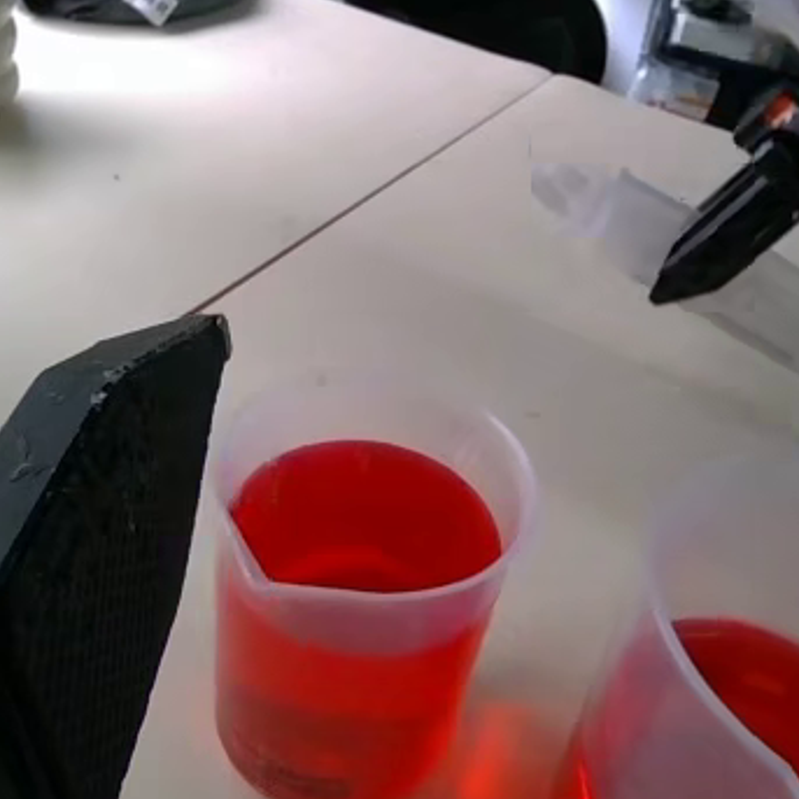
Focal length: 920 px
Okay, and how long is the smaller cup at [364, 613]?
0.104 m
How far back from the lens is the smaller cup at [364, 613]?
0.187 m
Could you tell me the width of the smaller cup at [364, 613]?
0.064 m
